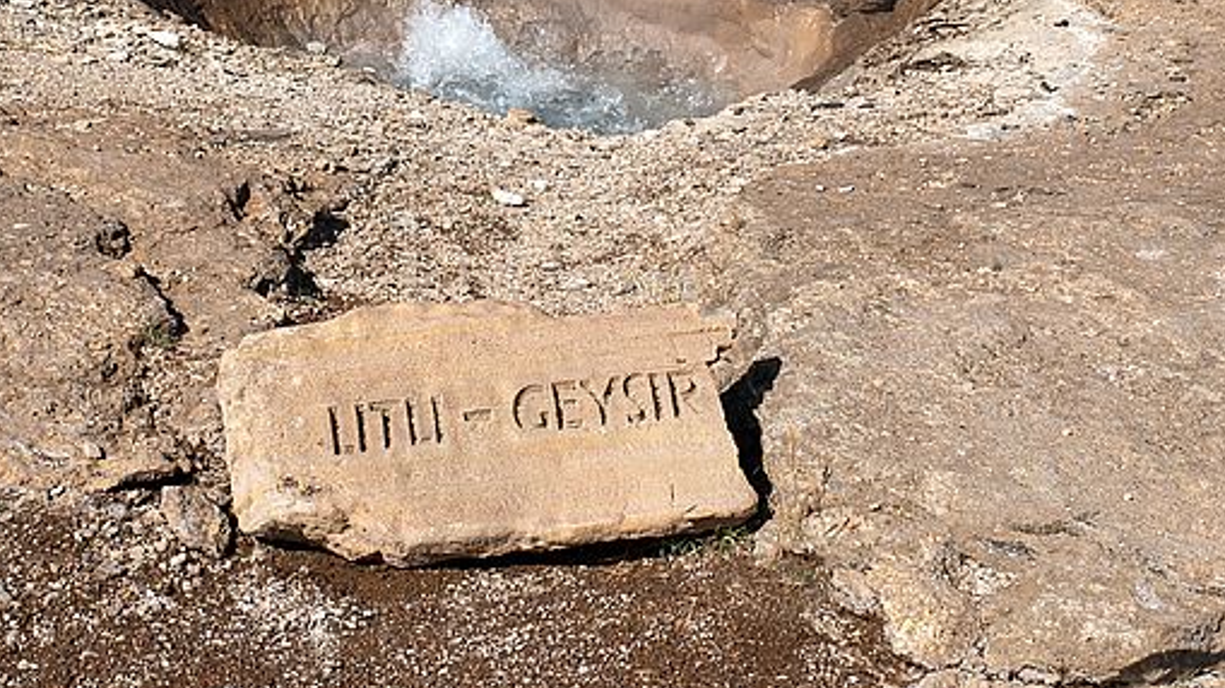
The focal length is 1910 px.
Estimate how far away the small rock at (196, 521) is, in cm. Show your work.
Edges: (166, 486), (226, 555)
Physical span ≈ 18.5 cm
Span in the image = sqrt((226 - 166)^2 + (555 - 486)^2) = 91 px
Distance = focal length * physical span / span in the image = 1910 * 18.5 / 91 = 388.3 cm
